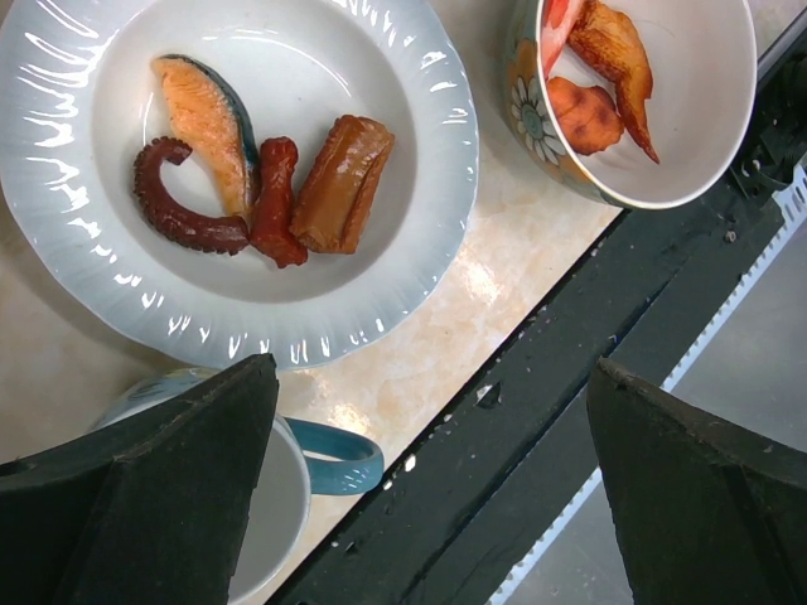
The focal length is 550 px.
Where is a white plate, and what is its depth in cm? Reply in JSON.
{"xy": [318, 59], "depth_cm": 27.6}
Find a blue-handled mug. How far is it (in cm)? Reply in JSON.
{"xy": [296, 475], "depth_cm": 19.9}
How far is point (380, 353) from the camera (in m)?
0.318
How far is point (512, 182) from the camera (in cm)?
34.2
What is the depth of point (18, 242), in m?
0.243
